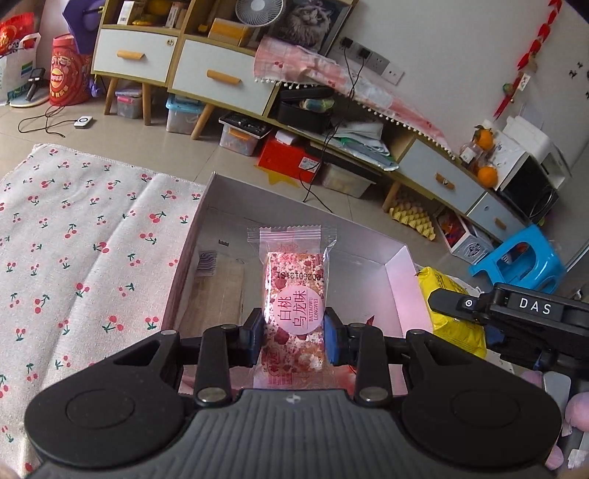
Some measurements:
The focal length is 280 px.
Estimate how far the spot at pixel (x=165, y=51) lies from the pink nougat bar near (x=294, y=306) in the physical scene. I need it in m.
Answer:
0.99 meters
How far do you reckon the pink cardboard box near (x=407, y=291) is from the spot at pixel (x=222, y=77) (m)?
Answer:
0.85 meters
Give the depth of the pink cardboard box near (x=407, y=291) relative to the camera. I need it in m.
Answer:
0.30 meters
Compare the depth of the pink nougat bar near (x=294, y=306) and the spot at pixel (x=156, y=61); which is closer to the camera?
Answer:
The pink nougat bar near (x=294, y=306)
